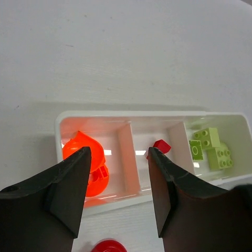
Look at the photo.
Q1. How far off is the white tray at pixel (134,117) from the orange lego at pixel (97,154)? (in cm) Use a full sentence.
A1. The direct distance between the orange lego at pixel (97,154) and the white tray at pixel (134,117) works out to 6.0 centimetres.

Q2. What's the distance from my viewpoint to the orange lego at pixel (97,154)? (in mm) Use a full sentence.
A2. Looking through the camera, the orange lego at pixel (97,154) is about 236 millimetres away.

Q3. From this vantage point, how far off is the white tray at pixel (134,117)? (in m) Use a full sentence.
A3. Seen from the camera, the white tray at pixel (134,117) lies at a depth of 0.235 metres.

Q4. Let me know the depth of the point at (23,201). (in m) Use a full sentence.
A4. The point at (23,201) lies at roughly 0.055 metres from the camera.

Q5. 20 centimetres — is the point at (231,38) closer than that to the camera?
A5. no

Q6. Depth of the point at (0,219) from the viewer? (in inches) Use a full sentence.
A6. The camera is separated from the point at (0,219) by 2.0 inches.

